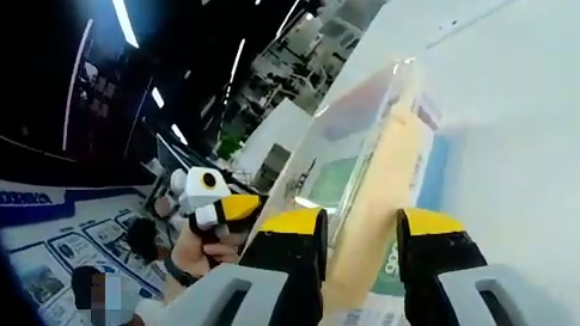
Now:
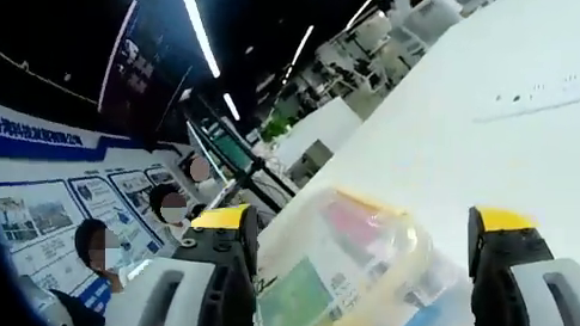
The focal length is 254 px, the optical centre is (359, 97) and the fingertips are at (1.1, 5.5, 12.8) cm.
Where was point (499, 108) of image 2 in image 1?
[442, 33]
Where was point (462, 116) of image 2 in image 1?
[416, 49]
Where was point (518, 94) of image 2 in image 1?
[455, 20]
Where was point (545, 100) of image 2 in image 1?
[477, 15]
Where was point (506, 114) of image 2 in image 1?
[449, 34]
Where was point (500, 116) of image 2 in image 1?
[445, 37]
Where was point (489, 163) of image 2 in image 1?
[445, 65]
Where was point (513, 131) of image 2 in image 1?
[458, 41]
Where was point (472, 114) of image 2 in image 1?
[424, 44]
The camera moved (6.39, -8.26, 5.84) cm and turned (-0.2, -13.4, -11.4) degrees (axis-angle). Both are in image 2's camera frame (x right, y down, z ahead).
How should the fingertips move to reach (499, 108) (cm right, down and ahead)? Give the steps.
Same point in image 1: (442, 33)
Lens distortion: too large to triangulate
Depth ~ 29.0 cm
Right of the camera ~ 17.8 cm
Down from the camera ~ 1.3 cm
From the fingertips = (right, down, depth) - fingertips = (17.8, 1.3, 29.0) - (1.1, 5.5, 12.8) = (16.7, -4.2, 16.2) cm
Between the fingers? no
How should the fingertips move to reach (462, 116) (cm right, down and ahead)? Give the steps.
Same point in image 1: (416, 49)
Lens distortion: small
Without the rotation = (416, 49) rotated by (0.2, 13.4, 11.4) degrees = (492, 63)
Shift in y = 63 - 116 = -53 px
Pixels from centre = 63 - 97 = -34 px
Depth = (focal length * move down - pixels from centre * move ahead) / shift = (254 * (-8.26) - (-34) * 5.84) / (-53) = (-2098.04 - (-198.56)) / (-53) = -1899.48 / (-53) = 35.8 cm
Right of the camera ~ 15.3 cm
Down from the camera ~ 2.8 cm
From the fingertips = (right, down, depth) - fingertips = (15.3, 2.8, 35.8) - (1.1, 5.5, 12.8) = (14.2, -2.7, 23.0) cm
Between the fingers? no
